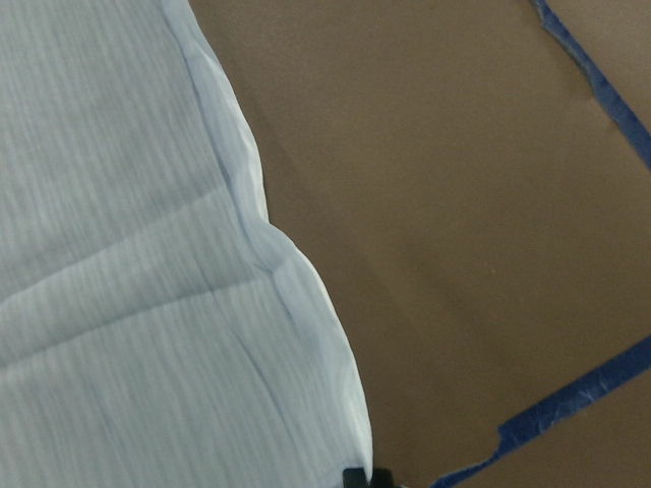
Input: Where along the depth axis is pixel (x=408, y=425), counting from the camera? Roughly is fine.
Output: 18 centimeters.
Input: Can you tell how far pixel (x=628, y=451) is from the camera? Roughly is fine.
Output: 18 centimeters.
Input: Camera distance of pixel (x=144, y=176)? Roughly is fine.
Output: 21 centimeters.
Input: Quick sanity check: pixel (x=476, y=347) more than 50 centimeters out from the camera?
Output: No.
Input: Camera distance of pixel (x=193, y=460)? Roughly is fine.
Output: 18 centimeters.
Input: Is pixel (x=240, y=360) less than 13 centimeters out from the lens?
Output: No.
